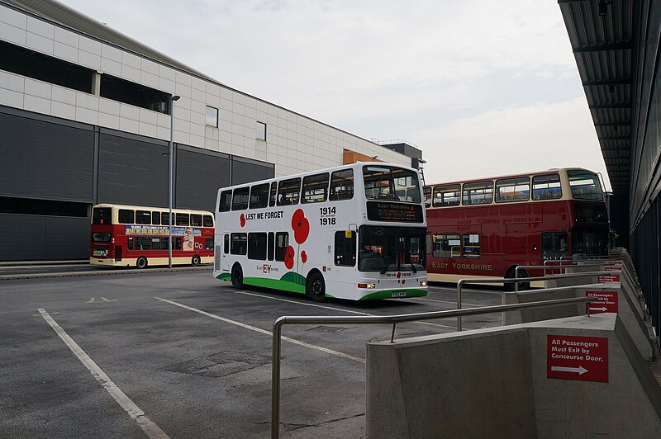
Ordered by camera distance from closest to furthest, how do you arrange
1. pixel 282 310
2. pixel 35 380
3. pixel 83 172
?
pixel 35 380
pixel 282 310
pixel 83 172

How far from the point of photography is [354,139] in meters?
64.4

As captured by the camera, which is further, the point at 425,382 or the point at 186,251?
the point at 186,251

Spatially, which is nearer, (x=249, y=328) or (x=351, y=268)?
(x=249, y=328)

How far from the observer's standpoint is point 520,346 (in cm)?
452

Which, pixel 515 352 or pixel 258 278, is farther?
pixel 258 278

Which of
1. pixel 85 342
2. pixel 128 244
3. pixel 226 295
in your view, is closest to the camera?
pixel 85 342

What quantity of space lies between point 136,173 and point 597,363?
3947 cm

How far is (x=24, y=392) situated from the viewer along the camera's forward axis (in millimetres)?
6098

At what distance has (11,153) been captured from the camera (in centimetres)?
3250

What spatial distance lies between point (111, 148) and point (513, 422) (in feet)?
127

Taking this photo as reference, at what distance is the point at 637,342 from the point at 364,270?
7067 mm

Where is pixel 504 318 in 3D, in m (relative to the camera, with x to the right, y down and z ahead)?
(2.62, 1.50, 7.60)

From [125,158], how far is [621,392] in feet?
129

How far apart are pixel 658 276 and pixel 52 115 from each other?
119 feet

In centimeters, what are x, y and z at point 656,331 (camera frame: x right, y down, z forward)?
(581, 200, 899)

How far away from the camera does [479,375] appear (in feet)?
13.8

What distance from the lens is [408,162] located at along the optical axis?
79.9 meters

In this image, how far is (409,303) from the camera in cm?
1555

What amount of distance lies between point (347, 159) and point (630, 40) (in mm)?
48464

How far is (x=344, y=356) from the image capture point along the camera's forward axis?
8047 millimetres

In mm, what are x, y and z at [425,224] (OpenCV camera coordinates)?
(2803, 159, 14953)

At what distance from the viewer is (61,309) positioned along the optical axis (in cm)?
1319
